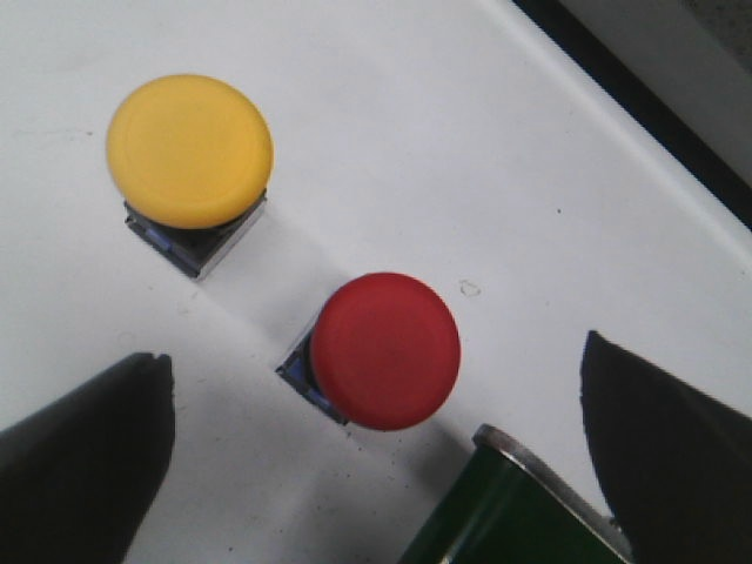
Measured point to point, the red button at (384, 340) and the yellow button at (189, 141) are 67 mm apart.
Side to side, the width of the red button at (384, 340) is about 38 mm.
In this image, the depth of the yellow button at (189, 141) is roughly 139 mm.
